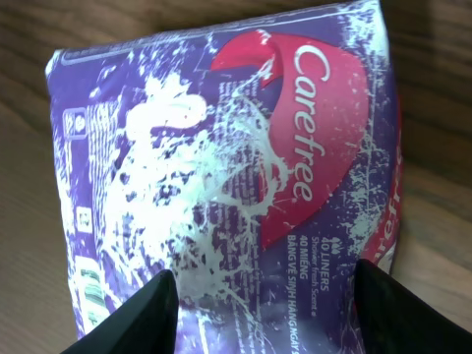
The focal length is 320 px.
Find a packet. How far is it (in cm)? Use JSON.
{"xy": [229, 161], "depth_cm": 8.5}
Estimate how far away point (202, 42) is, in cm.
8.9
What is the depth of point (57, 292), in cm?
19.1
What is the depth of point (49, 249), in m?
0.189
